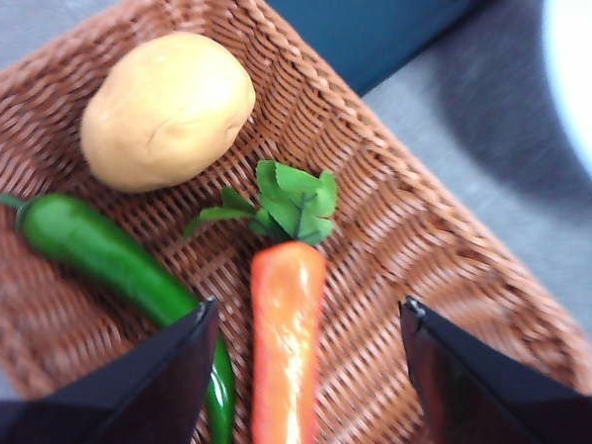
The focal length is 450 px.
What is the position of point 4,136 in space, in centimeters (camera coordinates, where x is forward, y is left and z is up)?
(23.5, 14.9, 4.3)

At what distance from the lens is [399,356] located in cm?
24.5

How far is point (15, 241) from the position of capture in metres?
0.227

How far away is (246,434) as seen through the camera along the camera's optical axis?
0.195ft

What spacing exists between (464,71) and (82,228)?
25.3 cm

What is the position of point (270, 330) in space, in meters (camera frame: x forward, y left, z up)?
(0.209, 0.012, -0.051)

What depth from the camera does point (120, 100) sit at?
210mm

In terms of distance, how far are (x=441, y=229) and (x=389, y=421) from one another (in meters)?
0.174

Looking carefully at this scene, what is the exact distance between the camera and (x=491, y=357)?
3.16 inches

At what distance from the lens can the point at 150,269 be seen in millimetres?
220

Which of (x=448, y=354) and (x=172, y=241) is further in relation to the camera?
(x=172, y=241)

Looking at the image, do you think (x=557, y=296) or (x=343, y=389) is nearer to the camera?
(x=343, y=389)

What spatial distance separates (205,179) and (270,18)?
0.311 ft

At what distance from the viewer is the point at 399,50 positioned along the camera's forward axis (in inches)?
11.74

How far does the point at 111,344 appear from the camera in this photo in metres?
0.224

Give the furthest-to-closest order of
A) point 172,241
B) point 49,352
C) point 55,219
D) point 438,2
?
point 438,2
point 172,241
point 55,219
point 49,352

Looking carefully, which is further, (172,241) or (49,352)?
(172,241)

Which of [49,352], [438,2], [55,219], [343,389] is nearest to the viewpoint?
[343,389]

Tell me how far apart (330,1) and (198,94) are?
0.149m

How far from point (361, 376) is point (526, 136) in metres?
0.261

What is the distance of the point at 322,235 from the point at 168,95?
100 mm

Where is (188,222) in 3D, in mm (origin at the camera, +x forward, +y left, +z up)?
(254, 60, -1)

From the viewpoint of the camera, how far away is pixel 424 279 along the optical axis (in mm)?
236
